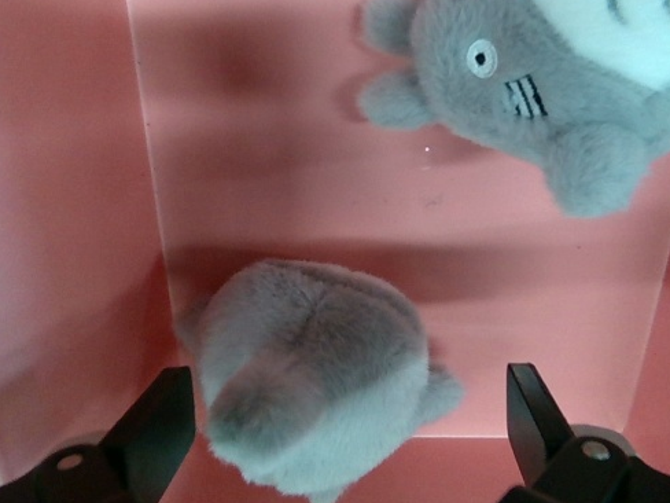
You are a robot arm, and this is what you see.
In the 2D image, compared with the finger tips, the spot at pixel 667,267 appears higher.
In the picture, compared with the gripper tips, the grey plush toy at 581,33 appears higher.
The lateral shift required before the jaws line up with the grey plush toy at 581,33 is 0.055 m right.
